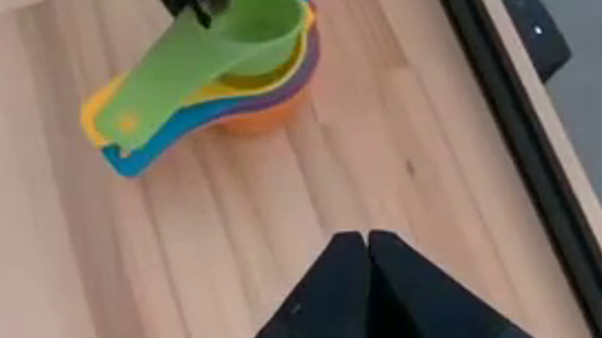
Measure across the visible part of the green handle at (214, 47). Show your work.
True size ≈ 13.0 cm
Edge pixels: (98, 113), (300, 0)
Size in the image = sqrt((300 - 98)^2 + (113 - 0)^2) = 231 px
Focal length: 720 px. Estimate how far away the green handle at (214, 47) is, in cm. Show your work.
Distance from the camera = focal length * true size / size in the image = 720 * 13.0 / 231 = 40.5 cm
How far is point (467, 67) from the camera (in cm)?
48.0
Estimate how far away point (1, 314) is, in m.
0.41
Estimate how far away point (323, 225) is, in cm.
44.2
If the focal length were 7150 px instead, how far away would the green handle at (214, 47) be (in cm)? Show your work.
Distance from the camera = focal length * true size / size in the image = 7150 * 13.0 / 231 = 402.4 cm
